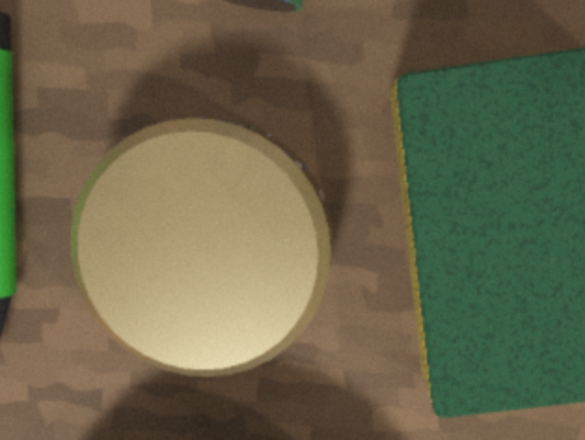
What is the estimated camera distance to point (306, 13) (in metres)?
0.238

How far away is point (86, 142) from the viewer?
0.250 m

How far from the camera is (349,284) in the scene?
249mm

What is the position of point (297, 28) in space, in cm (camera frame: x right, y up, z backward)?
(0.2, 6.5, -23.9)

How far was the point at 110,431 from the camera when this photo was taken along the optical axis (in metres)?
0.265

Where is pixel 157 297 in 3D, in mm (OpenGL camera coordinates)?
(-44, -25, -219)

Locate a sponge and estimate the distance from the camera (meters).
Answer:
[528,228], 0.203 meters

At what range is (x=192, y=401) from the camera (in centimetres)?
26.0

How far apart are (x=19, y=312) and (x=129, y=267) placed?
2.76 inches

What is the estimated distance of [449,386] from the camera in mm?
212

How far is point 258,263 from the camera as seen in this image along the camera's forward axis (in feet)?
0.705

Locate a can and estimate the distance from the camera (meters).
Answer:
(202, 245), 0.215 meters

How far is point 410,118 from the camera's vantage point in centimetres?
20.2
